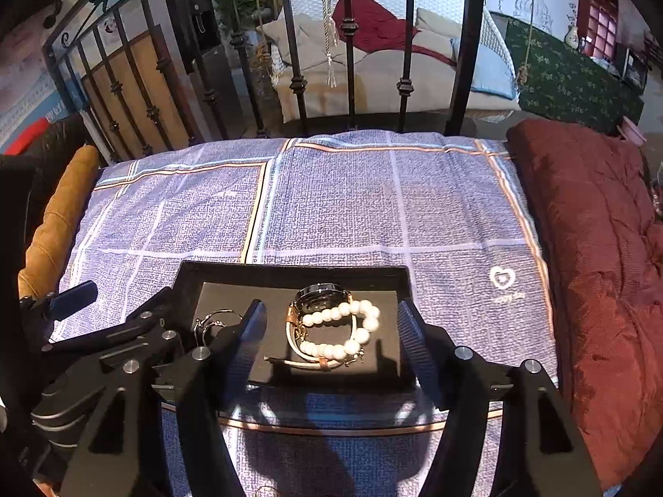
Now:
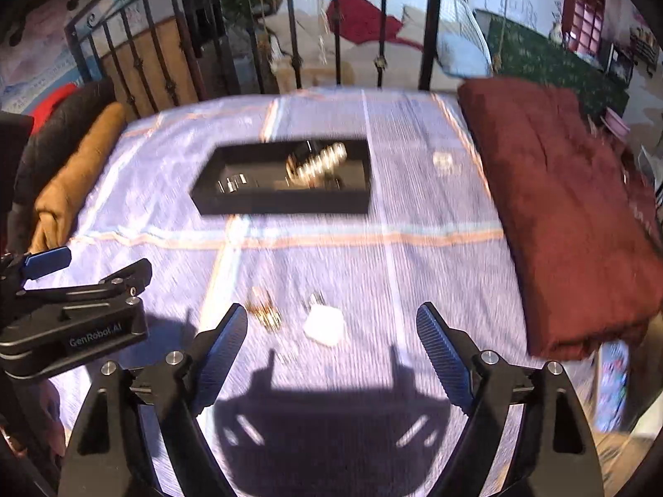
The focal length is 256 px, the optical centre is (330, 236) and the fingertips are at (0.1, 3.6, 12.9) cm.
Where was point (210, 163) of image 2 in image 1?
[184, 277]
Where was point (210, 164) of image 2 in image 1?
[185, 278]
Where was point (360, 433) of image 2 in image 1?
out of view
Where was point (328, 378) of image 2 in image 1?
out of view
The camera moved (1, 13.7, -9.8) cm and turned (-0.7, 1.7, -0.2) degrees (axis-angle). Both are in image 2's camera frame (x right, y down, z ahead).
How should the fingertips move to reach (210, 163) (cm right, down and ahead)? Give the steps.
Same point in image 1: (184, 277)
Lens distortion: too large to triangulate
Depth ≈ 28.6 cm
Right of the camera ≈ -15.0 cm
Down from the camera ≈ -9.1 cm
Offset = (right, down, depth) - fingertips = (-15.0, -9.1, 28.6) - (0.1, 3.6, 12.9) = (-15.1, -12.7, 15.7) cm
Between the fingers? no
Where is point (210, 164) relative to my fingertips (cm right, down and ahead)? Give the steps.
Same point in image 1: (185, 278)
Lens distortion: too large to triangulate
Depth ≈ 28.8 cm
Right of the camera ≈ -15.0 cm
Down from the camera ≈ -9.0 cm
Offset = (right, down, depth) - fingertips = (-15.0, -9.0, 28.8) - (0.1, 3.6, 12.9) = (-15.1, -12.6, 15.9) cm
Between the fingers? no
